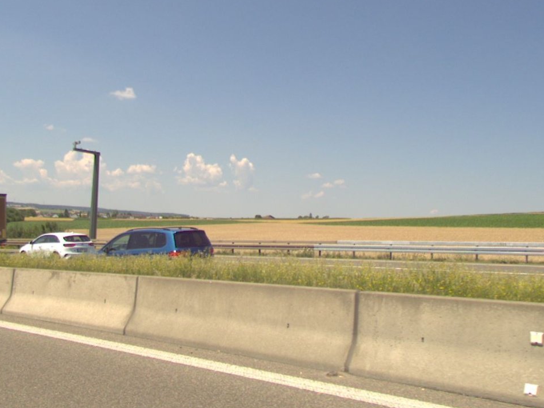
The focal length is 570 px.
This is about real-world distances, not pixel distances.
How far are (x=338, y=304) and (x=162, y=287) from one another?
107 inches

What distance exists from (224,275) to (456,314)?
13.4 ft

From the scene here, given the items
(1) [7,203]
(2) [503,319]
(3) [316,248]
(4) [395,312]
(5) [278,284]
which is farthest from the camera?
(1) [7,203]

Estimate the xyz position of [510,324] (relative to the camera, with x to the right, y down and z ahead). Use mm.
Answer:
(2045, 1015, 5073)

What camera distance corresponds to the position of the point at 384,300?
5735 mm

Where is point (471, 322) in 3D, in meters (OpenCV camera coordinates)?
(1.76, 1.03, 5.22)

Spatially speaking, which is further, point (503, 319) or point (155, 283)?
point (155, 283)

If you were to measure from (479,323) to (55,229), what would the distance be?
49.5m

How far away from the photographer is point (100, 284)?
846 cm

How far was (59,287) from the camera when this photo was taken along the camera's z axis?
906 cm

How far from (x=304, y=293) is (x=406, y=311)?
119 cm

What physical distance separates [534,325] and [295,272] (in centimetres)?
338

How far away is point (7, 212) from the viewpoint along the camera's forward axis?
3738 centimetres

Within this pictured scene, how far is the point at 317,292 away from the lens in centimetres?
619

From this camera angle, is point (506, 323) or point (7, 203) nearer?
point (506, 323)

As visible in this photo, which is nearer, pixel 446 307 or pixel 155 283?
pixel 446 307

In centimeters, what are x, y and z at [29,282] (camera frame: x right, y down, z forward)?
(-426, 134, 965)

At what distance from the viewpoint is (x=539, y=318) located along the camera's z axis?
4919 mm

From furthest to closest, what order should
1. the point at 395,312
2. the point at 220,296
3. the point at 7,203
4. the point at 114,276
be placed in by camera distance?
1. the point at 7,203
2. the point at 114,276
3. the point at 220,296
4. the point at 395,312

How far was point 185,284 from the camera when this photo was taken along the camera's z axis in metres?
7.41

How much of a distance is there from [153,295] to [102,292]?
1.17 meters

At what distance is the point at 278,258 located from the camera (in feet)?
28.7

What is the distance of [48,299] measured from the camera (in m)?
9.20
